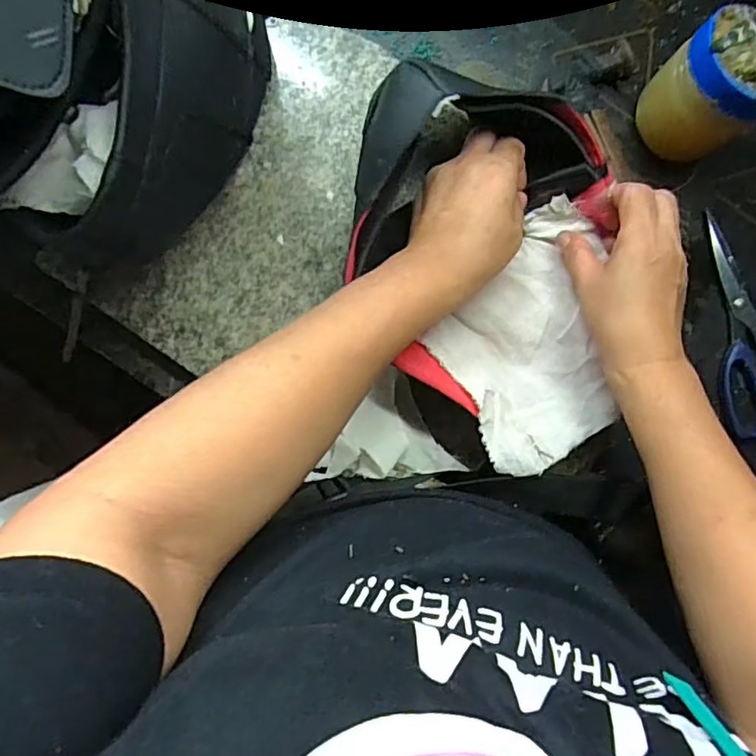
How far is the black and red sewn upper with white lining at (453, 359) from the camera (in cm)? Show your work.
Edge pixels: (471, 79), (471, 470)
True span ≈ 26.5 cm
Apparent span = 470 - 79 = 391 px
Focal length ≈ 580 px
Distance from the camera = focal length · true span / apparent span = 580 · 26.5 / 391 = 39.3 cm
